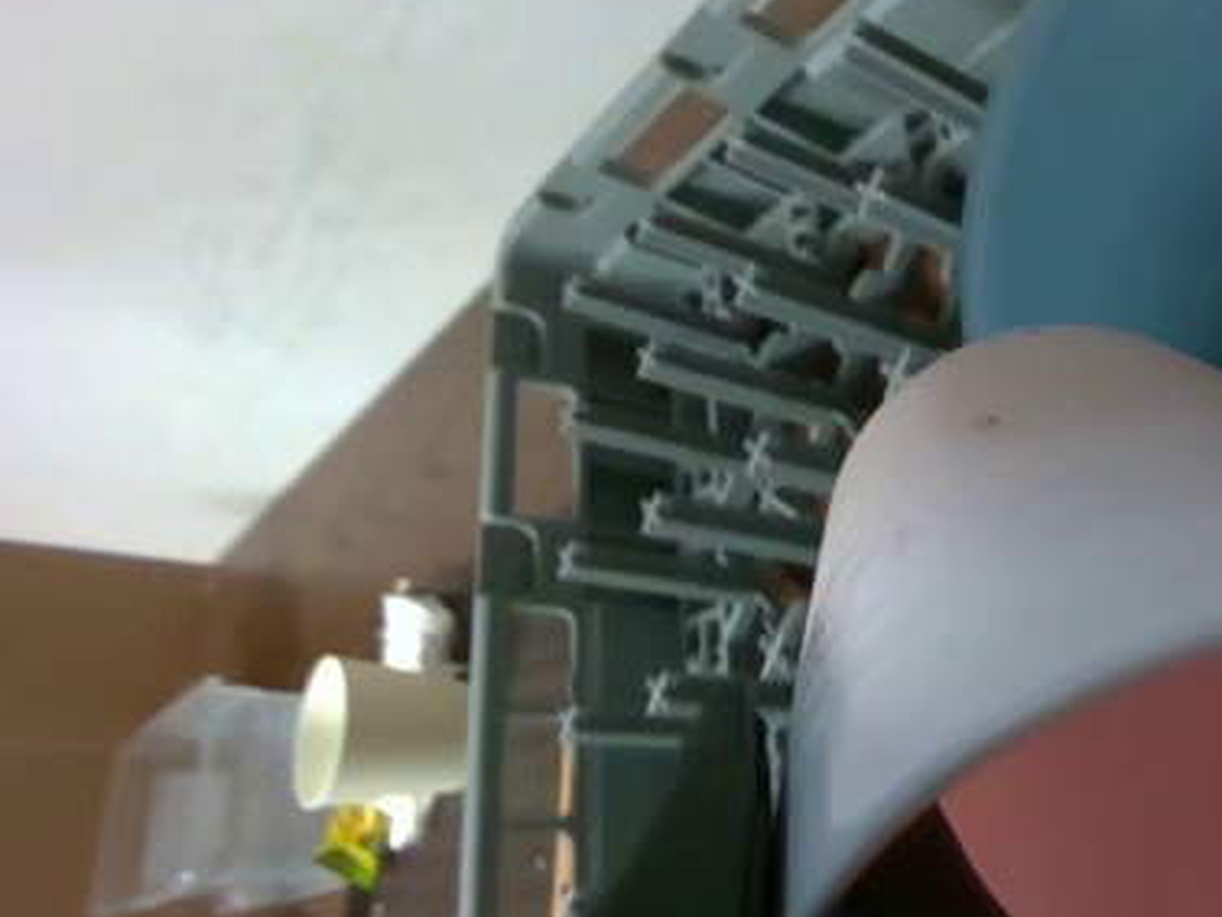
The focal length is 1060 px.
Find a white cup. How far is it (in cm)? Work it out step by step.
Location: (378, 717)
Edges: (380, 664), (380, 798)
Size in pixels = 798 - 664 = 134 px
Actual size ≈ 6.7 cm
Depth = focal length × actual size / size in pixels = 1060 × 6.7 / 134 = 53.0 cm
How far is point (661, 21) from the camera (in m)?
0.541
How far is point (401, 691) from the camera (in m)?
0.552
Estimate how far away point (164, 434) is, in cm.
95.9
